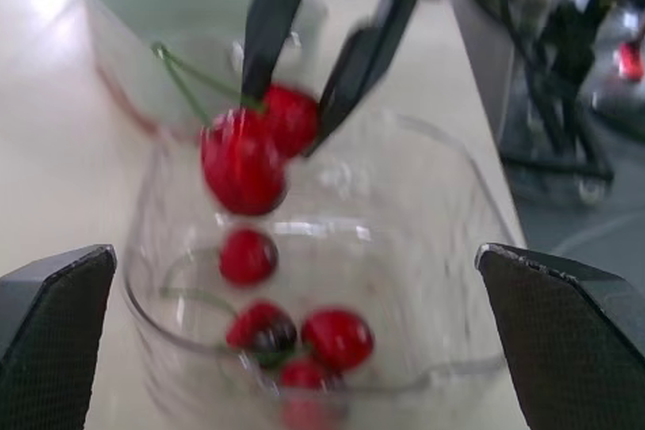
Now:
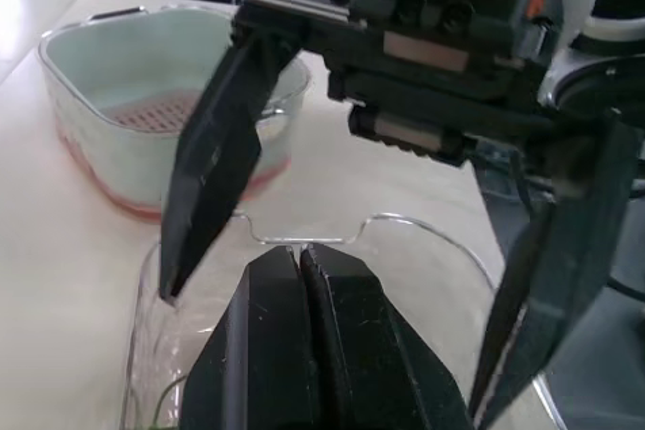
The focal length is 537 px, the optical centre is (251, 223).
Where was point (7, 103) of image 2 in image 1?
[51, 47]
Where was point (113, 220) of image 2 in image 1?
[140, 140]
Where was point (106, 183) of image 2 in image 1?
[136, 104]
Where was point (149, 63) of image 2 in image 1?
[182, 12]
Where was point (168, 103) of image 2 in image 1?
[198, 50]
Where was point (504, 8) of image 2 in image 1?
moved
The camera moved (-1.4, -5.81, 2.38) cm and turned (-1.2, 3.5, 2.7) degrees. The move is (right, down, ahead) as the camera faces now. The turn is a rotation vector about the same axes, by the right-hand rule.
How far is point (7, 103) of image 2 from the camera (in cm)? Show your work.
In image 1: (51, 47)
Lens distortion: small
Corrected for the turn = (51, 47) rotated by (1.2, -3.5, -2.7) degrees = (2, 40)
Disparity in y = 40 - 103 = -63 px
Pixels from centre = 40 - 223 = -183 px
Depth = (focal length * move down - pixels from centre * move ahead) / disparity = (537 * (-5.81) - (-183) * 2.38) / (-63) = (-3119.97 - (-435.54)) / (-63) = -2684.43 / (-63) = 42.6 cm
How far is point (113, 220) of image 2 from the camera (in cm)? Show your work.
In image 1: (140, 140)
Lens distortion: small
Corrected for the turn = (140, 140) rotated by (1.2, -3.5, -2.7) degrees = (101, 133)
Disparity in y = 133 - 220 = -87 px
Pixels from centre = 133 - 223 = -90 px
Depth = (focal length * move down - pixels from centre * move ahead) / disparity = (537 * (-5.81) - (-90) * 2.38) / (-87) = (-3119.97 - (-214.2)) / (-87) = -2905.77 / (-87) = 33.4 cm
